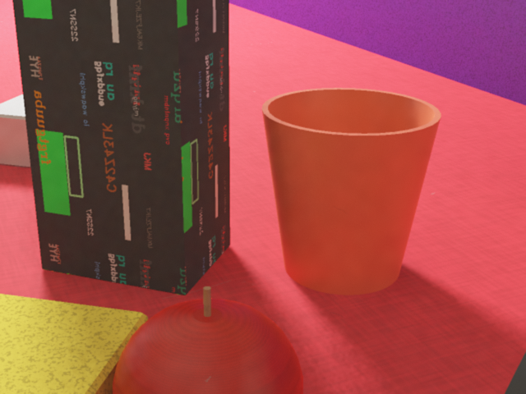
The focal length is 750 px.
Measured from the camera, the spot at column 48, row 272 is 41 cm away.
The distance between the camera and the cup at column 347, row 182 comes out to 36 cm.
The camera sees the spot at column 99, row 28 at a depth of 35 cm.
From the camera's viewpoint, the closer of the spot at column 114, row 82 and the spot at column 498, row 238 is the spot at column 114, row 82.
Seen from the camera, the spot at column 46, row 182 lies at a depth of 39 cm.
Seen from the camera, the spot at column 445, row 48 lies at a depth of 85 cm.
